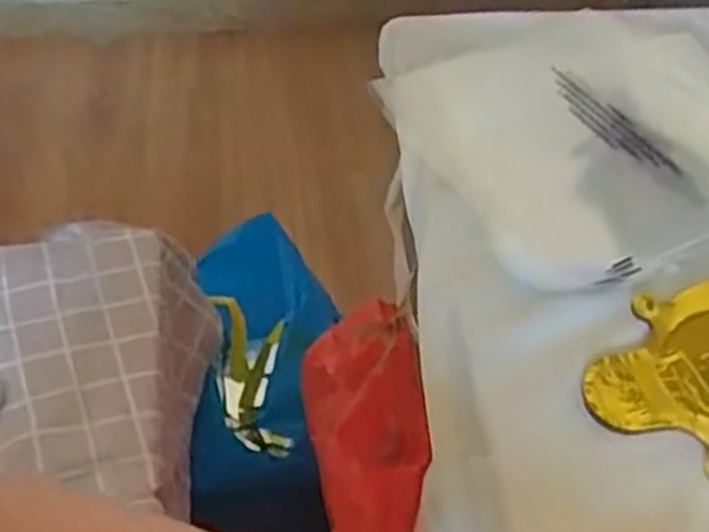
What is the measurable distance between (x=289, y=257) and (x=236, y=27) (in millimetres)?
883

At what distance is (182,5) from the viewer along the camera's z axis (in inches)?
73.88

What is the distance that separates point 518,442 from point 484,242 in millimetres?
121

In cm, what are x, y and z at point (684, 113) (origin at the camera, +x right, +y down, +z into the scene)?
(21.3, -9.8, 57.0)

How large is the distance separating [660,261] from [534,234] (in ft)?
0.228

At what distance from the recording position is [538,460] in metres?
0.412

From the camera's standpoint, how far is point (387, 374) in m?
0.629

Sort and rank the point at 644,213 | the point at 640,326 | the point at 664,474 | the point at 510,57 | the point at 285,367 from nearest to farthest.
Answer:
the point at 664,474 → the point at 640,326 → the point at 644,213 → the point at 510,57 → the point at 285,367

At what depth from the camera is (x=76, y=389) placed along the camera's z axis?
2.718 ft

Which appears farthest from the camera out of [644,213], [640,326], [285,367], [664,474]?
[285,367]

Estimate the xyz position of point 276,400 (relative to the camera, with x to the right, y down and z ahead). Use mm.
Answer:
(-92, 160, 1093)

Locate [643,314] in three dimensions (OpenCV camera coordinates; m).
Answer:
(0.149, 0.025, 0.462)

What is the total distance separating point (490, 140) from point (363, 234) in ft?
4.484

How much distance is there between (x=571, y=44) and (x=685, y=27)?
0.091 m

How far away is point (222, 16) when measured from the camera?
186.0 cm

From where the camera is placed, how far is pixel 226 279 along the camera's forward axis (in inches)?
43.93

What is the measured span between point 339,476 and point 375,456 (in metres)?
0.031

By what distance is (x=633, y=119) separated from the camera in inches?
22.41

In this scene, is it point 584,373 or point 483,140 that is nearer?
point 584,373

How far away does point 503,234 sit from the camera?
496mm

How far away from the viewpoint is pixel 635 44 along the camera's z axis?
2.035 feet

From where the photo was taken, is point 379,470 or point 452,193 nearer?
point 452,193

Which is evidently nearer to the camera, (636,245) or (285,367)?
(636,245)
